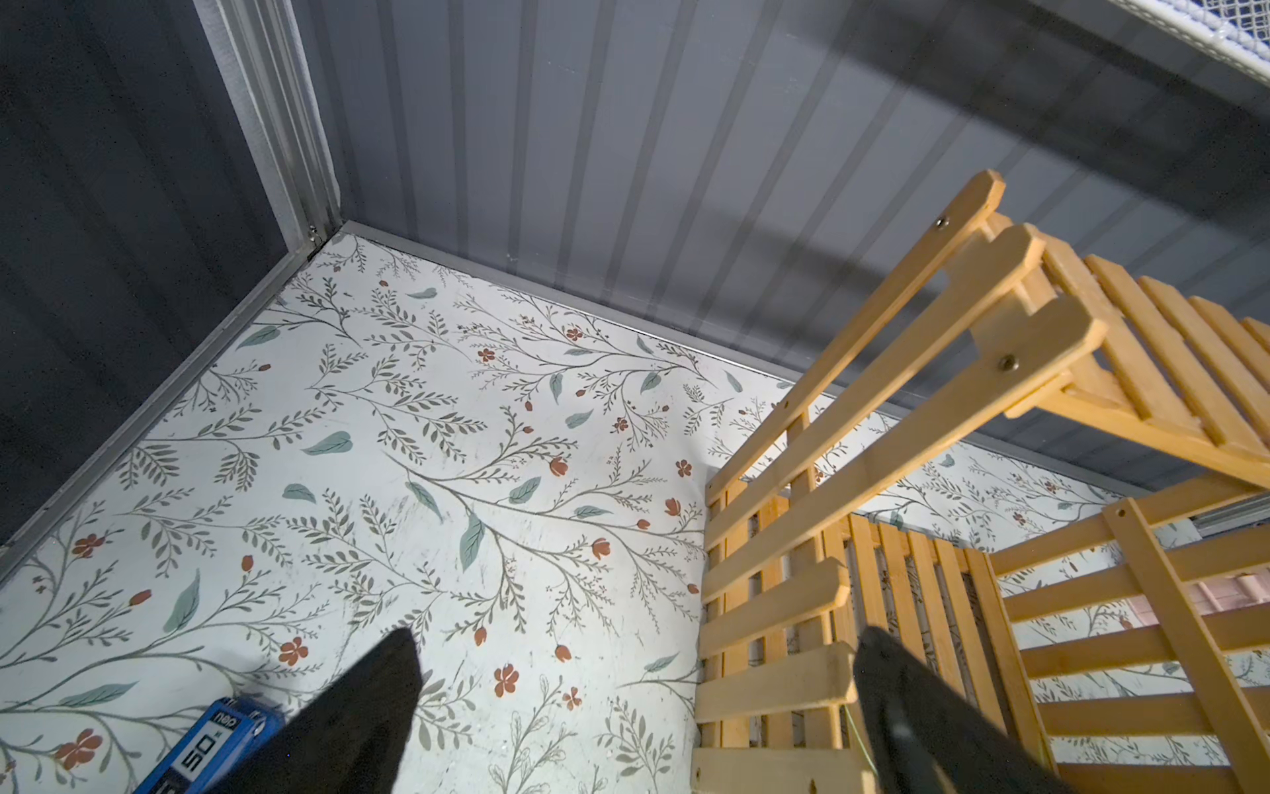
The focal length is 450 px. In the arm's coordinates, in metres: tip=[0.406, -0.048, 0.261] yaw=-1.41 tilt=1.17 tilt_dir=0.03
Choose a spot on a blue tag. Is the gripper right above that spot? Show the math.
Blue tag: pixel (206, 749)
Where the gripper would land: (523, 733)
Gap right in the image ≈ -0.153 m
Gap up in the image ≈ -0.010 m
Image right, in the arm's axes = (cos(yaw), sin(yaw)) = (cos(-1.41), sin(-1.41)) = (0.160, -0.987)
Image up, in the arm's axes = (-sin(yaw), cos(yaw)) = (0.987, 0.160)
Move = gap right × image right + gap up × image up = -0.153 × (0.160, -0.987) + (-0.010) × (0.987, 0.160) = (-0.034, 0.149) m
New position = tip + move = (0.406, -0.048) + (-0.034, 0.149) = (0.372, 0.101) m
Length of the move = √((-0.034)² + 0.149²) = 0.153 m
Lined up (within 0.02 m)? 0.153 ≥ 0.02, so no
